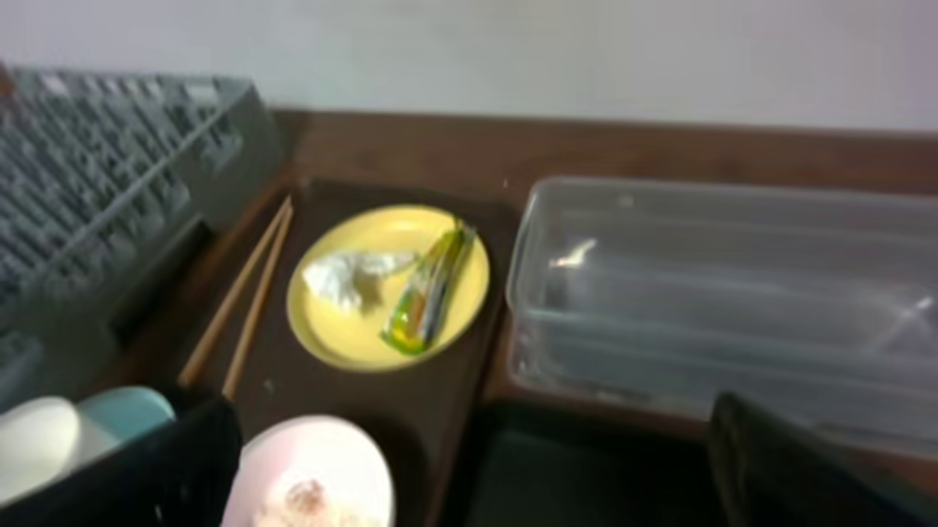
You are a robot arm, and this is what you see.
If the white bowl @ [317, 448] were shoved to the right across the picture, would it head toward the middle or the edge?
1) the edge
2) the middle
2) the middle

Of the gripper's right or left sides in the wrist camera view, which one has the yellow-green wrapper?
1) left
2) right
1) left

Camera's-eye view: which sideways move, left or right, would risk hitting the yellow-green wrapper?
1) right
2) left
2) left

